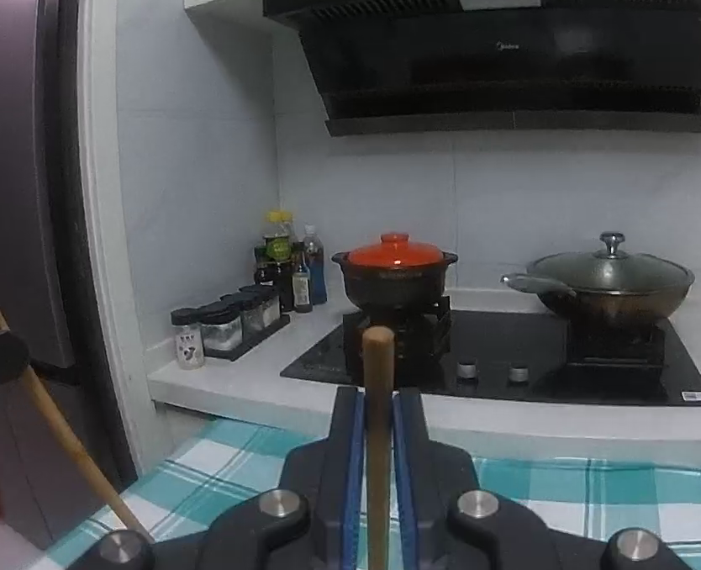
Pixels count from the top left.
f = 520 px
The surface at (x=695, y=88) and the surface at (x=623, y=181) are 287 mm apart.
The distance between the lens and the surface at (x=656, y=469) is 603 mm.
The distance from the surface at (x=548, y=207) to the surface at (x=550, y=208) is 7 mm.
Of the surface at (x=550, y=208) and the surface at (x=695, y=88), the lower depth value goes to the surface at (x=695, y=88).
